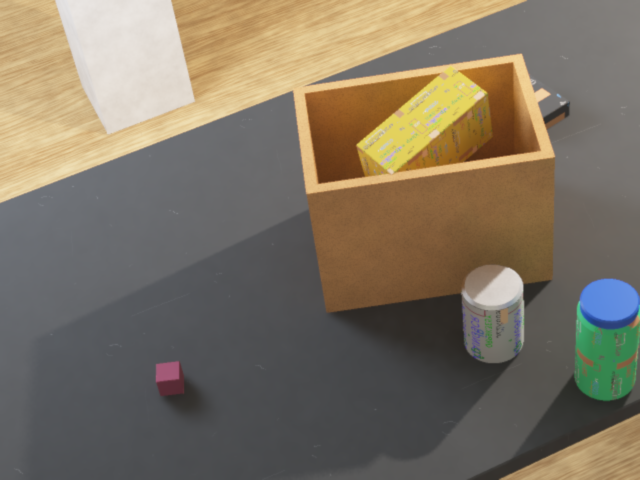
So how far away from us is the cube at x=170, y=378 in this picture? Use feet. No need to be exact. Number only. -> 5
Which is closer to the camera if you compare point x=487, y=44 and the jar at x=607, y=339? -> jar at x=607, y=339
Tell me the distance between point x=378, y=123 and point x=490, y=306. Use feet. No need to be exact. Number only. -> 1
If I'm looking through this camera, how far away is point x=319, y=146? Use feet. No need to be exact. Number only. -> 6
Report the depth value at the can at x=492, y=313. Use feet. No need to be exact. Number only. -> 5
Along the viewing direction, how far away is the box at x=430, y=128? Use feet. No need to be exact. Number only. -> 5
